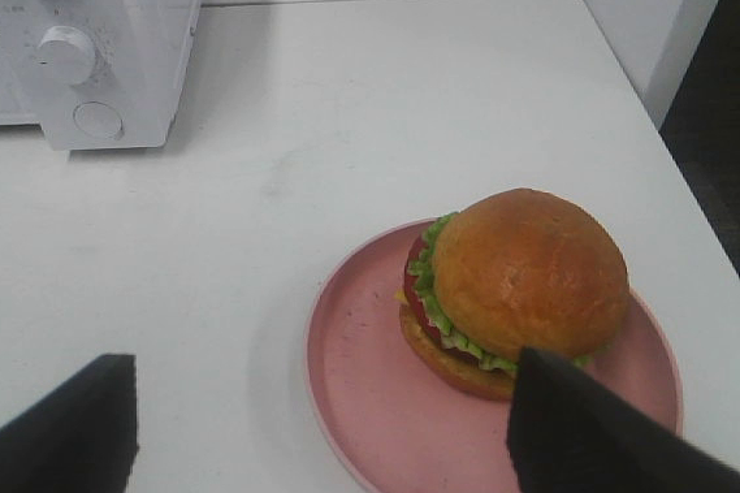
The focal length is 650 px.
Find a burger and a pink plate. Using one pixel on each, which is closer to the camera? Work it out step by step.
Burger: pixel (516, 292), depth ≈ 32.3 cm
Pink plate: pixel (364, 398), depth ≈ 38.3 cm
Depths: 32.3 < 38.3
Closer to the camera: burger
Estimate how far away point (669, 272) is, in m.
0.45
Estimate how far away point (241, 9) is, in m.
0.69
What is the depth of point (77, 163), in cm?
53.8
